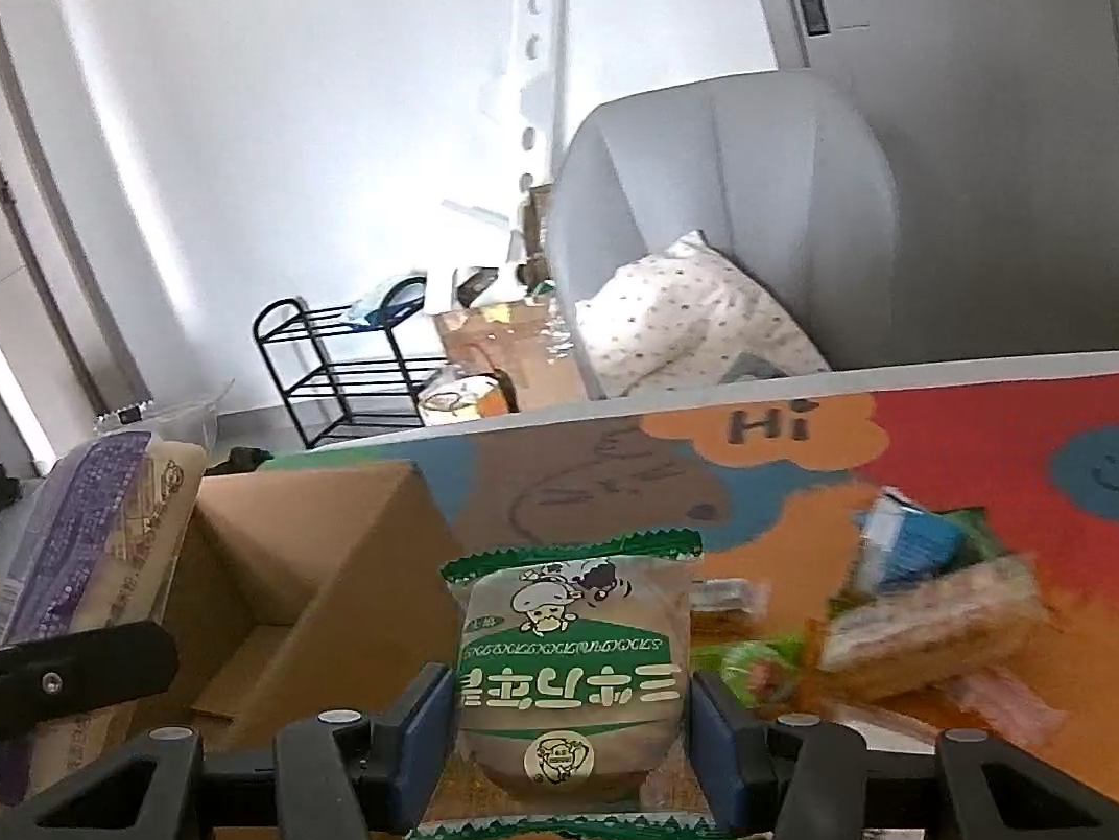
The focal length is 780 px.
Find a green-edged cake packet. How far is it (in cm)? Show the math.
Position in the image: (573, 676)
Edges: (456, 678), (688, 678)
Size in pixels = 688 - 456 = 232 px
Physical size: about 4.1 cm
Depth = focal length * physical size / size in pixels = 780 * 4.1 / 232 = 13.8 cm
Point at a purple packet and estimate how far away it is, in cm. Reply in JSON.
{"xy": [82, 528], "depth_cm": 16.4}
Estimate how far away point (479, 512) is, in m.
0.478
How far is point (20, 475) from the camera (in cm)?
317.4
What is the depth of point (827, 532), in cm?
37.1
